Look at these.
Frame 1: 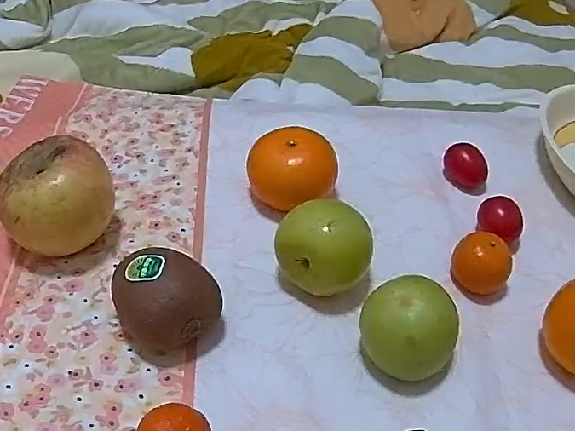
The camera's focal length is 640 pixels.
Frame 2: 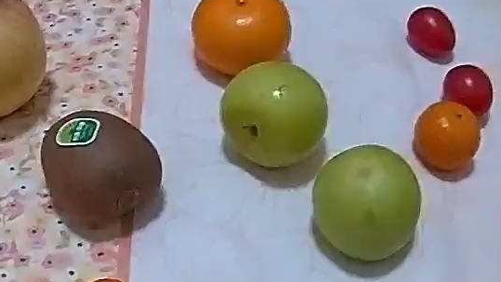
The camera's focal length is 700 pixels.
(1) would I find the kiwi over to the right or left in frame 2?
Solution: Left
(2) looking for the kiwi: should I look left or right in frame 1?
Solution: Left
